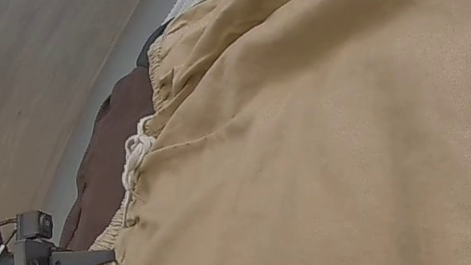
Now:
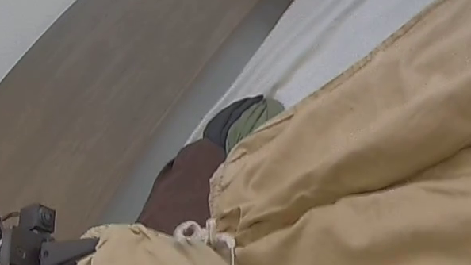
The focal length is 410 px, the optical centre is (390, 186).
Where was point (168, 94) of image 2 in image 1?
[105, 40]
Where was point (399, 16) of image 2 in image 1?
out of view
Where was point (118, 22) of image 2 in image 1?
out of view
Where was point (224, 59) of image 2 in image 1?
out of view
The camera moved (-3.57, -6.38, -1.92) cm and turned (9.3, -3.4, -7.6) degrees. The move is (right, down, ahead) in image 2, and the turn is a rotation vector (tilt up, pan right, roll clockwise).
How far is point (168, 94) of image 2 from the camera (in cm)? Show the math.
Same point in image 1: (105, 40)
Lens distortion: too large to triangulate
Estimated depth ≈ 99.9 cm
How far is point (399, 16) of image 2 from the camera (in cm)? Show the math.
Same point in image 1: out of view, so can't triangulate
Estimated depth ≈ 50.2 cm
